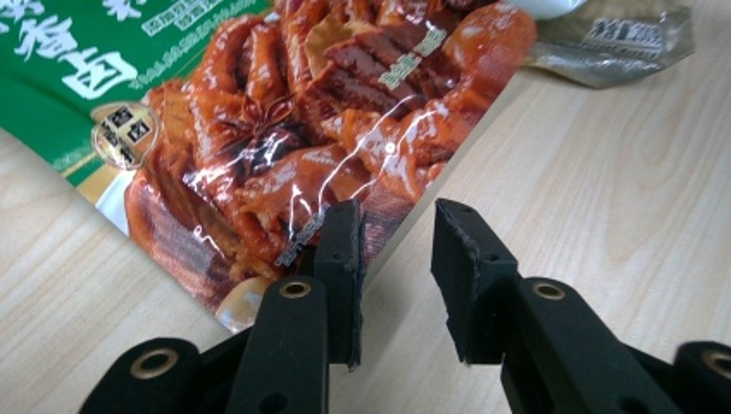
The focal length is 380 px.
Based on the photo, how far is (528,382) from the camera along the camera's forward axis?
0.063m

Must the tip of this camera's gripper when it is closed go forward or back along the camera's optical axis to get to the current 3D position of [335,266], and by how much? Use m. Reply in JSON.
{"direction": "back", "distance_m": 0.043}

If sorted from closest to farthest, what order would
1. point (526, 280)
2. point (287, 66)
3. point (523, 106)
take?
point (526, 280)
point (287, 66)
point (523, 106)

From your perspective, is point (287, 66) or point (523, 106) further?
point (523, 106)

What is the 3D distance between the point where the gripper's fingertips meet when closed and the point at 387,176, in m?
0.027

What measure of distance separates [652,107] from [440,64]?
3.96 inches

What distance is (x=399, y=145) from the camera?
137 millimetres

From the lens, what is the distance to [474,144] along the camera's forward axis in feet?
0.498

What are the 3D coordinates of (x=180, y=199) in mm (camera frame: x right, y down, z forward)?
(-60, -3, 121)

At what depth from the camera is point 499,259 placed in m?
0.071

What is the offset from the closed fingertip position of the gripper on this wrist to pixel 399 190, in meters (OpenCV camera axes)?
(0.002, -0.013, 0.019)

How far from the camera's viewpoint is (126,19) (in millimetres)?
146

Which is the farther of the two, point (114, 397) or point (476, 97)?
point (476, 97)

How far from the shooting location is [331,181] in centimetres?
12.8

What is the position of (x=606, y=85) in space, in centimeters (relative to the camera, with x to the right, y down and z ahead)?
(10.8, -5.5, 16.8)

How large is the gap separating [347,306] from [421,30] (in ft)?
0.430

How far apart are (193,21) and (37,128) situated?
0.220ft

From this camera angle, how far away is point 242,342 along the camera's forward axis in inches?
2.60

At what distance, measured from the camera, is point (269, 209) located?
0.398ft

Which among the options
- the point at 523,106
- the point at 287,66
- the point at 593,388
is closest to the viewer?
the point at 593,388

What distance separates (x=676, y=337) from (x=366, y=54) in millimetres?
149

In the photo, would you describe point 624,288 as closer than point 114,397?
No

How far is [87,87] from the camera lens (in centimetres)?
13.1

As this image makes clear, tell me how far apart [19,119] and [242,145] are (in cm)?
7.4

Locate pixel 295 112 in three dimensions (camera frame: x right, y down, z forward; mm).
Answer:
(-25, -34, 134)

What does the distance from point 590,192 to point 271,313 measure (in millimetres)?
136

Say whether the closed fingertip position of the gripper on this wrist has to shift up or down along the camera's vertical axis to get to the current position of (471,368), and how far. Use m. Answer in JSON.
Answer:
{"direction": "down", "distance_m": 0.043}
